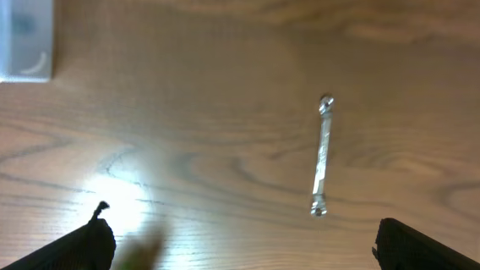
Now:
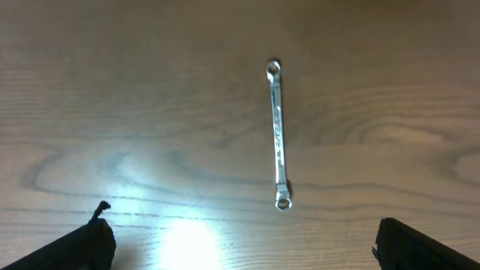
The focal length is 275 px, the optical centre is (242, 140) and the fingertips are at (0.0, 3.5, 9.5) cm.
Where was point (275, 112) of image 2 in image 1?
[324, 136]
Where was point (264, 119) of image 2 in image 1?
[311, 141]
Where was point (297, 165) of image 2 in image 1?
[331, 181]
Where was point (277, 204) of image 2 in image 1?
[314, 211]
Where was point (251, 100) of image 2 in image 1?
[303, 124]
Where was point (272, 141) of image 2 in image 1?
[316, 159]
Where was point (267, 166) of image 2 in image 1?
[307, 179]
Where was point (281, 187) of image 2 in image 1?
[318, 197]
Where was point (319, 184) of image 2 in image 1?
[346, 199]
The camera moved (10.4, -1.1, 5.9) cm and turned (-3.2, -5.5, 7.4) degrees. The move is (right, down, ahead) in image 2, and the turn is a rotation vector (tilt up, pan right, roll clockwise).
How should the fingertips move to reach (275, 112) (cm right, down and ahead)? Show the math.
In image 1: (324, 136)
Lens distortion: small
With the camera's turn undone = (324, 136) rotated by (3.2, 5.5, -7.4) degrees = (352, 108)
Parallax in x = 352 - 275 = 77 px
Pixels from centre = 352 - 242 = 110 px
Depth = (focal length × move right - pixels from centre × move ahead) / parallax = (275 × 10.4 - 110 × 5.9) / 77 = (2860 - 649) / 77 = 2211 / 77 = 28.7 cm
Right of the camera = (x - centre x) × depth / focal length = (275 - 242) × 28.7 / 275 = 3.4 cm
Down from the camera = (y - centre y) × depth / focal length = (112 - 140) × 28.7 / 275 = -2.9 cm
From the fingertips = (right, down, depth) - fingertips = (3.4, -2.9, 28.7) - (0.0, 3.5, 9.5) = (3.4, -6.4, 19.2) cm
Between the fingers? no
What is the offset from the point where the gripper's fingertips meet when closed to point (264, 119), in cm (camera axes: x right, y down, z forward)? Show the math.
In image 1: (311, 141)
Lens distortion: small
With the camera's turn undone = (311, 141) rotated by (3.2, 5.5, -7.4) degrees = (338, 115)
Parallax in x = 338 - 264 = 74 px
Pixels from centre = 338 - 242 = 96 px
Depth = (focal length × move right - pixels from centre × move ahead) / parallax = (275 × 10.4 - 96 × 5.9) / 74 = (2860 - 566.4) / 74 = 2293.6 / 74 = 31.0 cm
Right of the camera = (x - centre x) × depth / focal length = (264 - 242) × 31.0 / 275 = 2.5 cm
Down from the camera = (y - centre y) × depth / focal length = (119 - 140) × 31.0 / 275 = -2.4 cm
From the fingertips = (right, down, depth) - fingertips = (2.5, -2.4, 31.0) - (0.0, 3.5, 9.5) = (2.5, -5.9, 21.5) cm
Between the fingers? no
